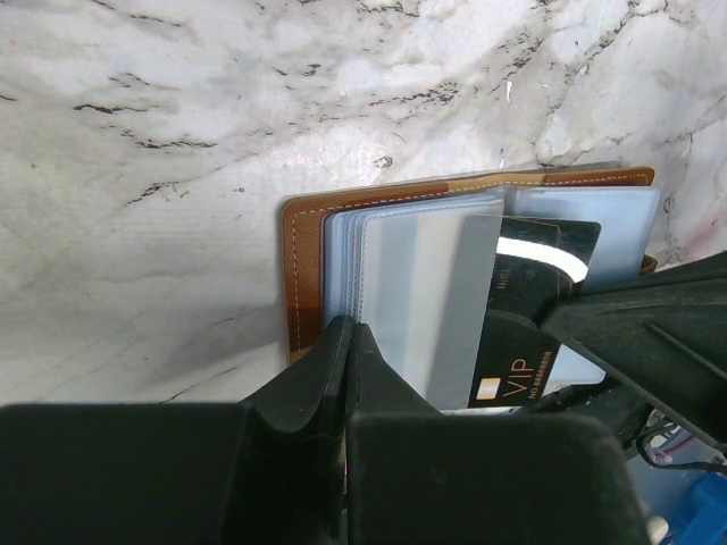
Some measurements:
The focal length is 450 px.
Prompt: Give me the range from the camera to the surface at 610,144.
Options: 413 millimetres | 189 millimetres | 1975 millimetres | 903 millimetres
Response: 189 millimetres

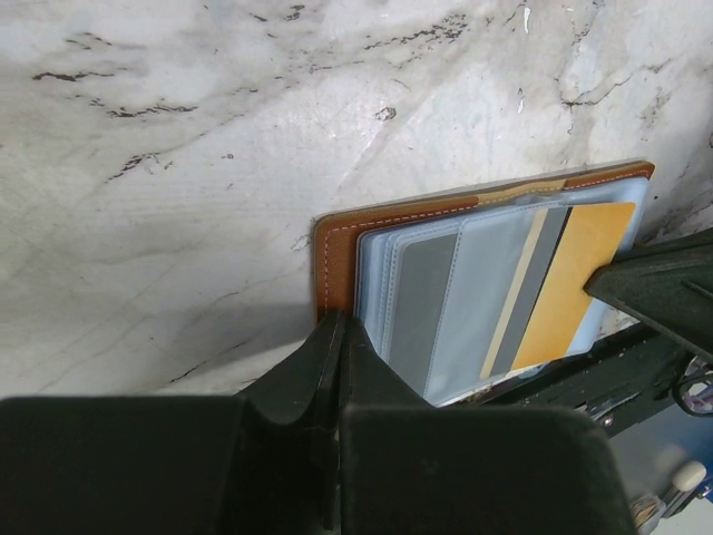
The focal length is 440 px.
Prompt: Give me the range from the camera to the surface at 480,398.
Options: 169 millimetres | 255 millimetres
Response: 255 millimetres

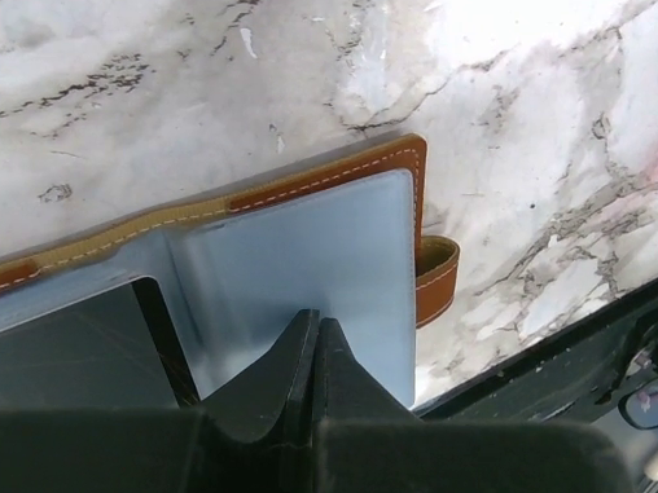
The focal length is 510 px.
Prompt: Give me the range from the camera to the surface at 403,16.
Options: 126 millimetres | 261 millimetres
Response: 126 millimetres

